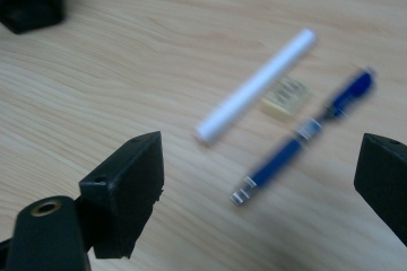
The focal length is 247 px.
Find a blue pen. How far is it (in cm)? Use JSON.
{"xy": [297, 142], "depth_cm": 15.3}
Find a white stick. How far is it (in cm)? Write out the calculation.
Position in the image: (255, 85)
Edges: (248, 78), (263, 92)
Apparent size = √((263 − 248)² + (92 − 78)²) = 21 px
Actual size ≈ 1.5 cm
Distance from the camera = focal length × actual size ÷ apparent size = 247 × 1.5 ÷ 21 = 17.6 cm
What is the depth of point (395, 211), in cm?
7.6
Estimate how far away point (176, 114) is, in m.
0.187
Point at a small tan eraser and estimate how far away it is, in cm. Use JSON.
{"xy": [286, 97], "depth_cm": 17.2}
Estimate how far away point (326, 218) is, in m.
0.135
